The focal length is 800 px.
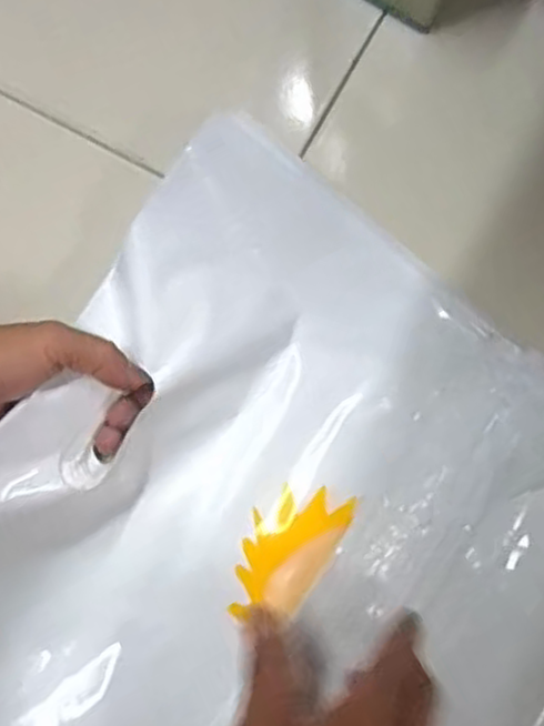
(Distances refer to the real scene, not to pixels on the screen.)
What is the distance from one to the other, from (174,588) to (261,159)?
0.260 metres

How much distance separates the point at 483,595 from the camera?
45.7cm

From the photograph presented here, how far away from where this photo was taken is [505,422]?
46.9 cm

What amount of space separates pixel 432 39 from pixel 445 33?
0.034 feet

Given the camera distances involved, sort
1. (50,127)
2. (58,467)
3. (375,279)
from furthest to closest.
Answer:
(50,127)
(375,279)
(58,467)

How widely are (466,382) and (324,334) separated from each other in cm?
9.0

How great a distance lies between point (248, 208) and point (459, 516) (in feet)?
0.703

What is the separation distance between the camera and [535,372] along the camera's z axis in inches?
18.57

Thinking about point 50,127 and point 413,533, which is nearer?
point 413,533

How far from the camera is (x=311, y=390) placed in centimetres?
50.4

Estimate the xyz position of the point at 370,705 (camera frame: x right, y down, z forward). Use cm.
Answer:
(4.4, 15.0, 37.9)

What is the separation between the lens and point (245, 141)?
17.87 inches

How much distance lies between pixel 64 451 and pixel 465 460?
0.225 metres

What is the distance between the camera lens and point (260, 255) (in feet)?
1.570

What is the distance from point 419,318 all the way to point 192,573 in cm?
20.5

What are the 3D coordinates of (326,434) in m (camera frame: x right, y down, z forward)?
(0.034, 0.043, 0.501)

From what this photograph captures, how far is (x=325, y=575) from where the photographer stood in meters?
0.483

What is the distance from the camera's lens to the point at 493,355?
1.574 ft

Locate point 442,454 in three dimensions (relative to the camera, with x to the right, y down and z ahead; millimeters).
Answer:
(100, 53, 480)

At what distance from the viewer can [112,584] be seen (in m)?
0.498

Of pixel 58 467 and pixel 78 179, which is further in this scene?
pixel 78 179

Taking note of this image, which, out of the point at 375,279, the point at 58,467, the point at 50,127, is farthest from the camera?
the point at 50,127
